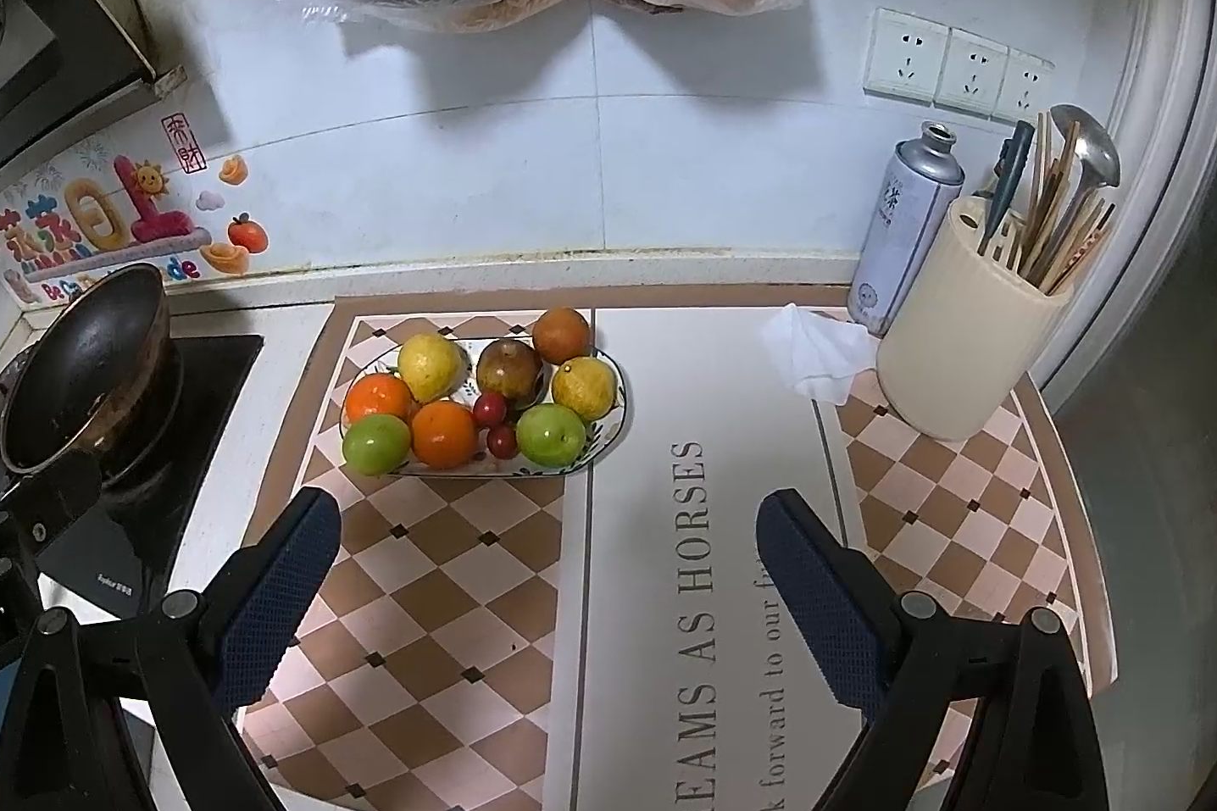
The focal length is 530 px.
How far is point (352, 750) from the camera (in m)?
0.30
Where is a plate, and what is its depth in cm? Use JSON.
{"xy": [603, 433], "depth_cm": 45.3}
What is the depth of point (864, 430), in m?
0.44
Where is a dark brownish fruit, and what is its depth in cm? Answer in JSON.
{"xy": [561, 337], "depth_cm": 46.7}
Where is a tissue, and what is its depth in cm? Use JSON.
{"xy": [815, 352], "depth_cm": 49.1}
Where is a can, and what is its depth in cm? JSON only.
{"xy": [924, 176], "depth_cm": 36.8}
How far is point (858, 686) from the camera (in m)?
0.06
